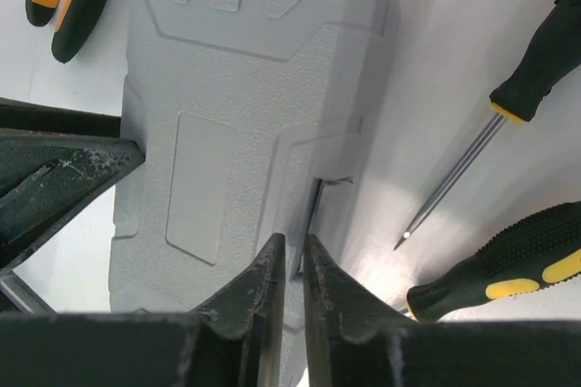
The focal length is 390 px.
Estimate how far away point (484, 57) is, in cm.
15.7
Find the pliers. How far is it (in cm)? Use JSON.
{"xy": [84, 5], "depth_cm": 23.5}
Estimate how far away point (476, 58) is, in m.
0.158
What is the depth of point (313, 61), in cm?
13.8
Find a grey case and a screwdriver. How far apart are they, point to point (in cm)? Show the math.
Grey case: pixel (257, 55), depth ≈ 14.8 cm
Screwdriver: pixel (558, 242), depth ≈ 13.8 cm
Difference across the image ≈ 12.8 cm
Depth difference = 14.8 - 13.8 = 1.0 cm
Total distance = sqrt(difference across the image^2 + depth difference^2) = sqrt(12.8^2 + 1.0^2) = 12.8 cm
